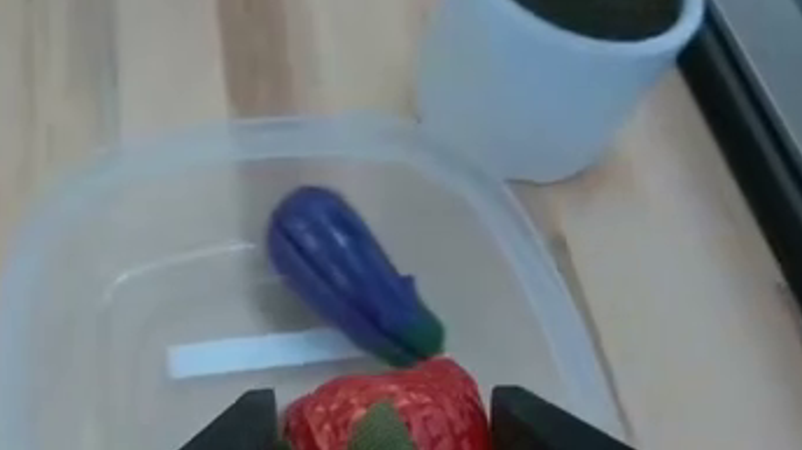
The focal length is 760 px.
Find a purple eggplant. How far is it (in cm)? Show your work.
Pixel: (327, 257)
Edges: (317, 313), (385, 256)
Size in pixels = sqrt((385 - 317)^2 + (313 - 256)^2) = 89 px
Actual size ≈ 2.9 cm
Distance = focal length * actual size / size in pixels = 760 * 2.9 / 89 = 24.8 cm
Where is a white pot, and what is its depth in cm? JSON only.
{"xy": [535, 87], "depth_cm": 27.7}
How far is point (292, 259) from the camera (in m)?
0.25
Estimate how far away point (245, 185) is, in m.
0.25
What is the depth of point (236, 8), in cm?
34.6
